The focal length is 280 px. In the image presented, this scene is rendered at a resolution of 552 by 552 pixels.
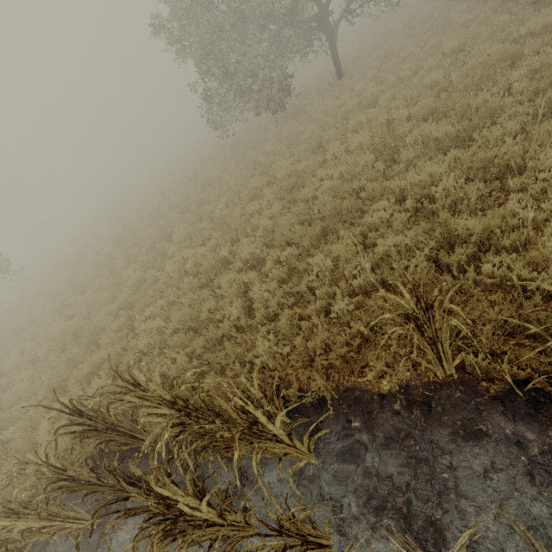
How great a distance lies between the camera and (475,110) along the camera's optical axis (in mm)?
6715

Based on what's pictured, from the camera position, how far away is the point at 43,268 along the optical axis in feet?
84.3

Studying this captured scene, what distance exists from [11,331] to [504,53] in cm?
2219

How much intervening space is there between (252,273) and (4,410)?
28.1ft

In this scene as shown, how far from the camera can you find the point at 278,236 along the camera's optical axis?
6.71m

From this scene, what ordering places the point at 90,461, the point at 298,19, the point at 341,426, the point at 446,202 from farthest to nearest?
the point at 298,19, the point at 90,461, the point at 446,202, the point at 341,426

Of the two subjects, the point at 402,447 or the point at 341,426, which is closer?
the point at 402,447

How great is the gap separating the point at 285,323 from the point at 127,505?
3810 millimetres

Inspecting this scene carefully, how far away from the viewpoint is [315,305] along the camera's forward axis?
15.6 feet

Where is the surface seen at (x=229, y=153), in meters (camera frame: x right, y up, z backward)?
(-3.00, 7.93, -17.94)

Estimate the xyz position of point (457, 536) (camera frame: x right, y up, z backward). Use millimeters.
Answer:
(1628, -2339, -2475)

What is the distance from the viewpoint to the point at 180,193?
16.5 metres

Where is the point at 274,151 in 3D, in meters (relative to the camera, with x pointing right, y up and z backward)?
(-0.06, 5.97, -13.22)

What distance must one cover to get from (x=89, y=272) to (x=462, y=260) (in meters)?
17.1

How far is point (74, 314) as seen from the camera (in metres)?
11.5

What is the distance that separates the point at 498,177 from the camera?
505 centimetres

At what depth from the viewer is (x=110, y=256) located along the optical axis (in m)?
14.5

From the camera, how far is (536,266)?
346 cm

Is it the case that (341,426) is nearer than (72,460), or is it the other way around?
(341,426)

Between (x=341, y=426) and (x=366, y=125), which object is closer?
(x=341, y=426)

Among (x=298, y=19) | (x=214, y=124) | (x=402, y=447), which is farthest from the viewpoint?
(x=214, y=124)
